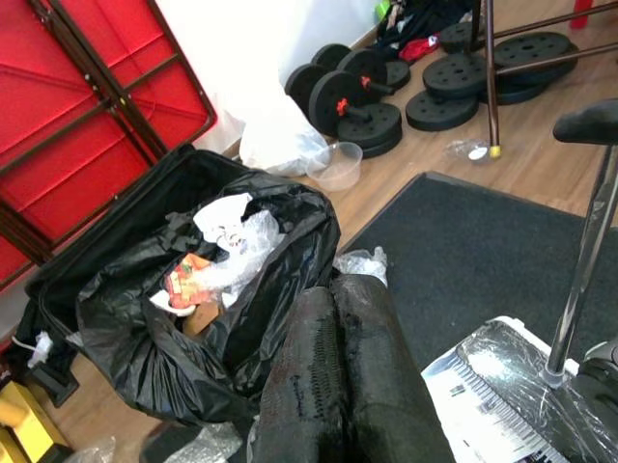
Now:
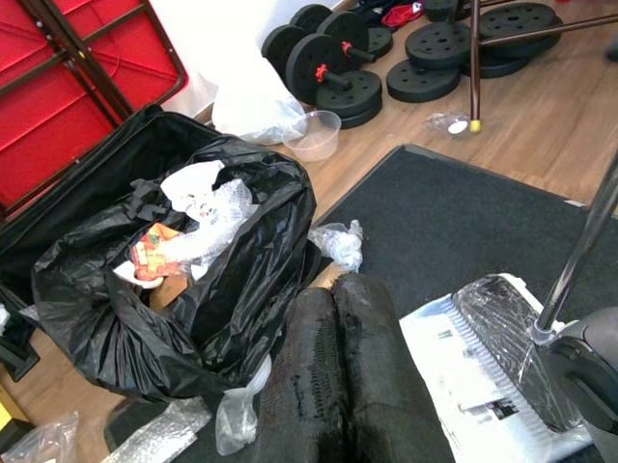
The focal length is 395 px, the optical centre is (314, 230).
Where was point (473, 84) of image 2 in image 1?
[491, 111]
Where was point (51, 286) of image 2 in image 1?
[94, 315]
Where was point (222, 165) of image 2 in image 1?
[250, 197]
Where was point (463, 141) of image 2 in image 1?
[484, 166]
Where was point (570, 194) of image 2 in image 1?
hidden
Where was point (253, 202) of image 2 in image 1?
[280, 231]
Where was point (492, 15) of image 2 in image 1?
[507, 46]
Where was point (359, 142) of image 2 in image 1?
[381, 171]
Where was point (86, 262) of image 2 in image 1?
[124, 292]
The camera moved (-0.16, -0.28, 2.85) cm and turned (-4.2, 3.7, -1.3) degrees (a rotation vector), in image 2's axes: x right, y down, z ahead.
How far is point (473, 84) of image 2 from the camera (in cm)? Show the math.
Match in image 1: (491, 111)
Lens distortion: small
Corrected for the turn = (491, 111) rotated by (4.2, -3.7, 1.3) degrees = (468, 86)
Disparity in x = 468 − 473 = -5 px, too small to triangulate
Depth ≈ 100.9 cm
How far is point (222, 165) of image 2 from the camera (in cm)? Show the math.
Match in image 1: (250, 197)
Lens distortion: small
Corrected for the turn = (250, 197) rotated by (4.2, -3.7, 1.3) degrees = (224, 165)
Disparity in x = 224 − 222 = 2 px, too small to triangulate
Depth ≈ 78.6 cm
